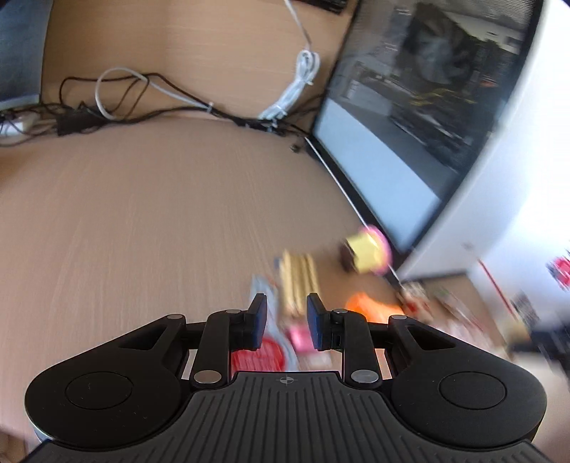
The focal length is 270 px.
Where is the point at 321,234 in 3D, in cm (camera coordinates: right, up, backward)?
(4.4, 0.3, -32.2)

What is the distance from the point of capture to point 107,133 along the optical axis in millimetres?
366

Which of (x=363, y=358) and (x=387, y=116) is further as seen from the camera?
(x=387, y=116)

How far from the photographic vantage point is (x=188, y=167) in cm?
35.2

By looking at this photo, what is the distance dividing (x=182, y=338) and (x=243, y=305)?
0.460 ft

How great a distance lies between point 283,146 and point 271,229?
23.9 centimetres

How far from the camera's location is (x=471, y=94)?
0.535 ft

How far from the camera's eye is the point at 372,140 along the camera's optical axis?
0.968 ft

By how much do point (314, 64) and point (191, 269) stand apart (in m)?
0.418

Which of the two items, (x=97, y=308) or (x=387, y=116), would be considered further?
(x=387, y=116)

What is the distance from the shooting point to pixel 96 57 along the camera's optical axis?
324 millimetres

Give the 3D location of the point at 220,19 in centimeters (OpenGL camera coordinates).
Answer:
(-12.4, 41.8, -36.9)

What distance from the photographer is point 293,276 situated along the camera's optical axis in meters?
0.237

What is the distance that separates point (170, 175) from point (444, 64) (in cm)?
35.2

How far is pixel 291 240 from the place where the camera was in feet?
0.981

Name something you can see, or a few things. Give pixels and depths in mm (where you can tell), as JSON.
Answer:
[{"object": "red-and-white snack packet", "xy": [258, 356]}, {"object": "biscuit pack", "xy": [298, 281], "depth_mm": 234}, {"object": "yellow-and-pink cup toy", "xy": [367, 251], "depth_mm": 271}]

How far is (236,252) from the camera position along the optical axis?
266mm

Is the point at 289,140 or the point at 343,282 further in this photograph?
the point at 289,140
